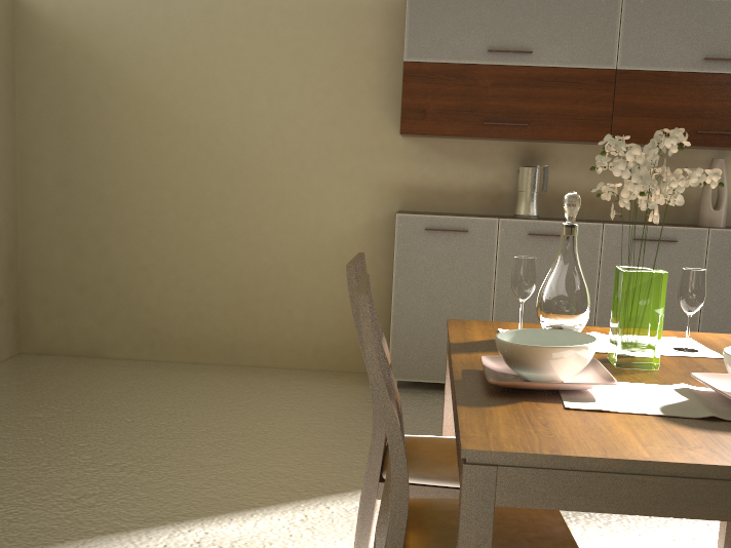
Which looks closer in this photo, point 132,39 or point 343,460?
point 343,460

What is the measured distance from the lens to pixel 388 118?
17.9 feet

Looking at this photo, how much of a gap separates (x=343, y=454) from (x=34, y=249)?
2.75 meters

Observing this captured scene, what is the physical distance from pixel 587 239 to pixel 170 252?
8.21 ft

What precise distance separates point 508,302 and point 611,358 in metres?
2.85

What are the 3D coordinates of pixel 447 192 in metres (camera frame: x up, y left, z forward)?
(0.49, -0.49, 5.48)

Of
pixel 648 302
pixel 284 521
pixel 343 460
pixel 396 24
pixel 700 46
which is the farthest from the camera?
pixel 396 24

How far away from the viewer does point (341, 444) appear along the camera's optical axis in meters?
4.16

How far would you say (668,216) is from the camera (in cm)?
540

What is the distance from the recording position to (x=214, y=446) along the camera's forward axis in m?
4.05

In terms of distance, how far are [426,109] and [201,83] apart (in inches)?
55.1

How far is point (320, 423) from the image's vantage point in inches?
177

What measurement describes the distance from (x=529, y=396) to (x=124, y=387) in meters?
3.54

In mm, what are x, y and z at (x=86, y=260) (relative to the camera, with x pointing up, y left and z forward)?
(85, 1735, 5681)

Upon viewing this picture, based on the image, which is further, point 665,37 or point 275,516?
point 665,37

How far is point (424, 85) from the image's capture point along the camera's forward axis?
16.7ft

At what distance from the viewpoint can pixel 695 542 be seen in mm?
3194

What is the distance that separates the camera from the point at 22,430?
417cm

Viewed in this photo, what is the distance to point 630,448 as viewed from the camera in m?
1.61

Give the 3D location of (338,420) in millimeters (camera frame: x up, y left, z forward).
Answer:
(-739, 137, 4568)

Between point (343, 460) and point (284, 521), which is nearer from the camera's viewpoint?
point (284, 521)

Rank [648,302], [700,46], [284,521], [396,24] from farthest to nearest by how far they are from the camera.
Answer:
[396,24] → [700,46] → [284,521] → [648,302]

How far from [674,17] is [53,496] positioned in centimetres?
391
